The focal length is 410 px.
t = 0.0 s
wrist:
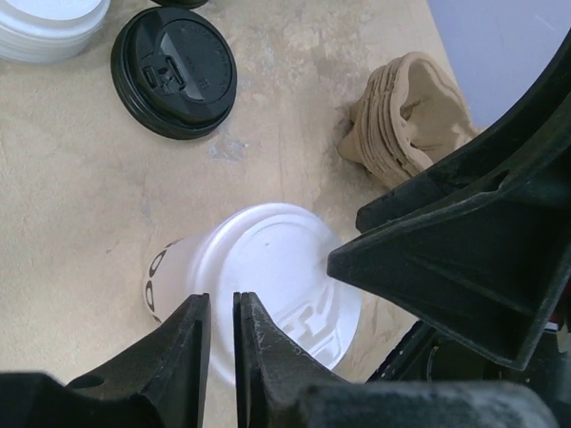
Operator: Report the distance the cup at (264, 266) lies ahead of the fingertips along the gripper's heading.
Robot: 27 millimetres
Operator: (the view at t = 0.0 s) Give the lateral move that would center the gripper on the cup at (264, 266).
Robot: 16 millimetres to the right
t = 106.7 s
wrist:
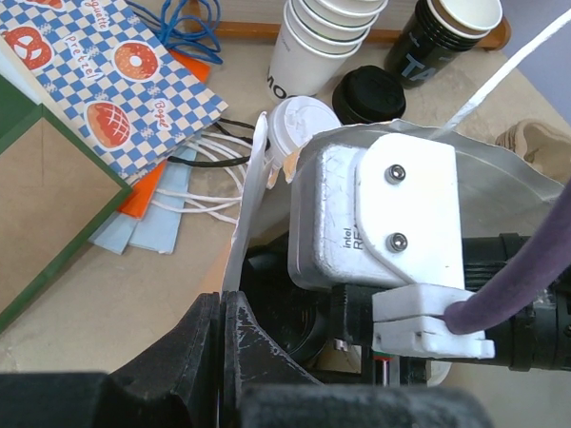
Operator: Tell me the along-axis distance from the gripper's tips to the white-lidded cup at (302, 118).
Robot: 312 millimetres
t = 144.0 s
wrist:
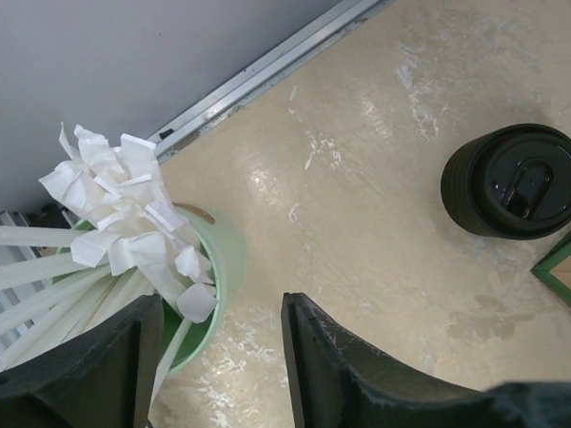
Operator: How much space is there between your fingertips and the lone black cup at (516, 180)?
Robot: 266 millimetres
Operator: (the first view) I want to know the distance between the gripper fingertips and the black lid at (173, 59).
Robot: 192 millimetres
